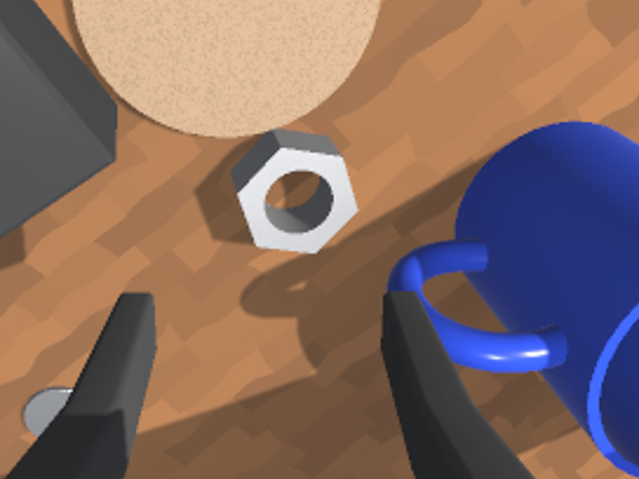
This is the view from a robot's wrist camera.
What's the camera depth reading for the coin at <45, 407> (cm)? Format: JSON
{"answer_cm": 25.6}

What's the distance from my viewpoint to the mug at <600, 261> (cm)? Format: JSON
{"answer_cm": 19.7}

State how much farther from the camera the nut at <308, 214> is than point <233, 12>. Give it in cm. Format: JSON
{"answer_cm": 3.1}

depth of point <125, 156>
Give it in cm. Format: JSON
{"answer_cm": 22.2}

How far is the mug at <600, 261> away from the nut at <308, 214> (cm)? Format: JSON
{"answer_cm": 8.4}

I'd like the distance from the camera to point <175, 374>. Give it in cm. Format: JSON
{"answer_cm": 26.4}

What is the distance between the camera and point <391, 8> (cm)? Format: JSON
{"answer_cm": 21.9}

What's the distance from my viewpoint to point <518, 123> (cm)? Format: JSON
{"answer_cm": 24.7}

